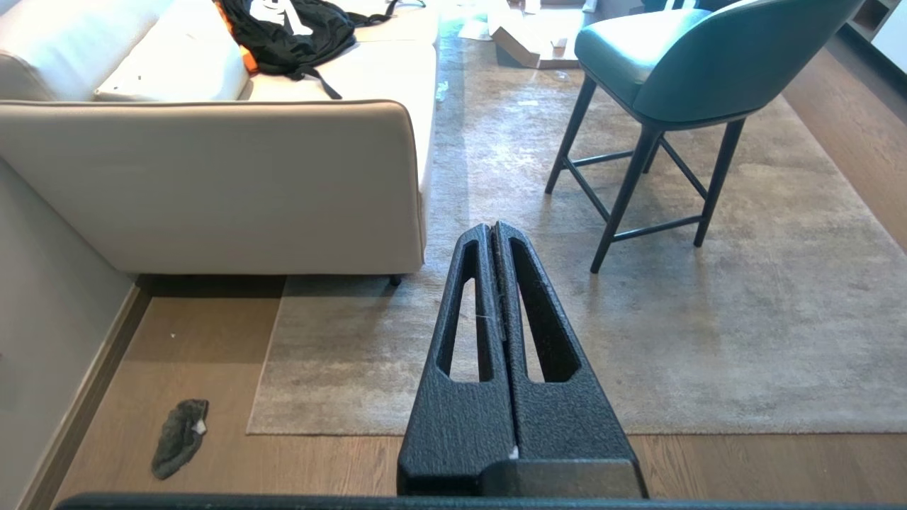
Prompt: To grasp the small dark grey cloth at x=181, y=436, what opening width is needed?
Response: Around 11.2 cm.

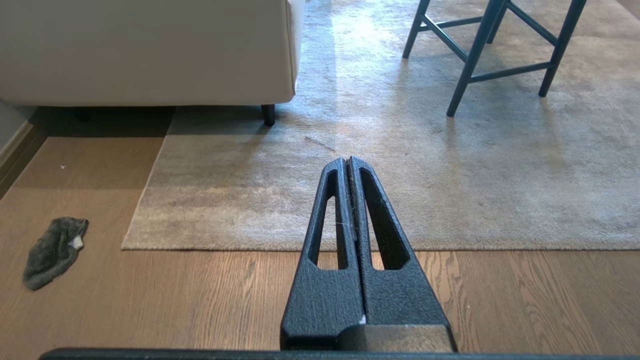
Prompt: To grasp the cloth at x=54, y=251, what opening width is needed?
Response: Around 10.0 cm.

